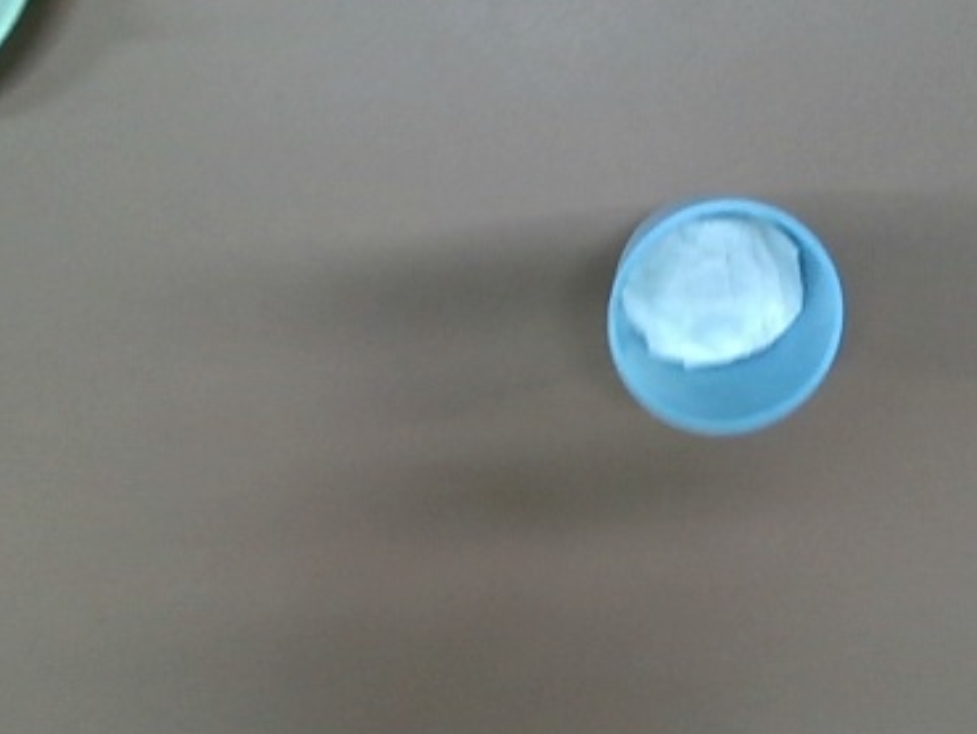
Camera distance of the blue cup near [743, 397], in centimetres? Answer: 40.0 cm, roughly.
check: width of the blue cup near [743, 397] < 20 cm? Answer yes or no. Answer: yes
